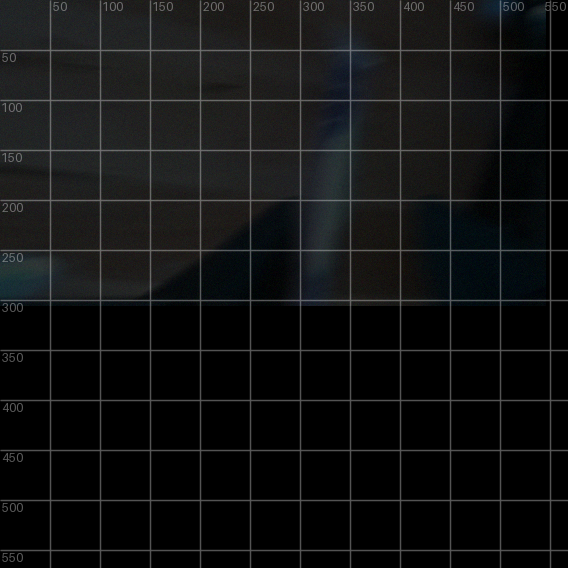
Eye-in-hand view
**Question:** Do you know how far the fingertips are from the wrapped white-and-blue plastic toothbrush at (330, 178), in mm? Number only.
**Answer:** 37

